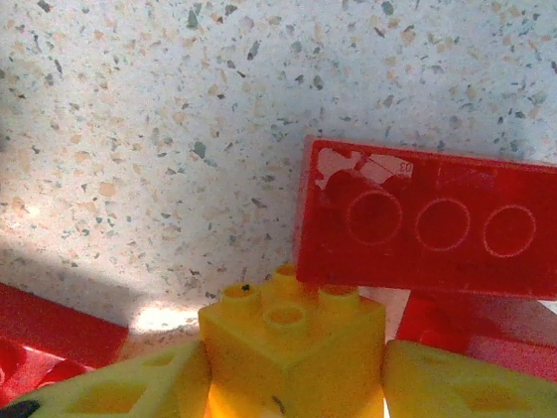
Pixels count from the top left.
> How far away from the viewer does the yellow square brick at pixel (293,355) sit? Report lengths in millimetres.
Close to 76 millimetres.
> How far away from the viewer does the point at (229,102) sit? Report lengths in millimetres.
Close to 100 millimetres.
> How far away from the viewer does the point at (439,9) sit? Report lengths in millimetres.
Close to 96 millimetres.
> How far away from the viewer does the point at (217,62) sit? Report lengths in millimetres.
Close to 98 millimetres.
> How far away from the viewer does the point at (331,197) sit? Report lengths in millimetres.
Close to 85 millimetres.
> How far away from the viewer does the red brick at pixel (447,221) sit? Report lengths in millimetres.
Close to 87 millimetres.
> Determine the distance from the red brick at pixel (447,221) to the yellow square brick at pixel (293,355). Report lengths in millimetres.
It's about 45 millimetres.
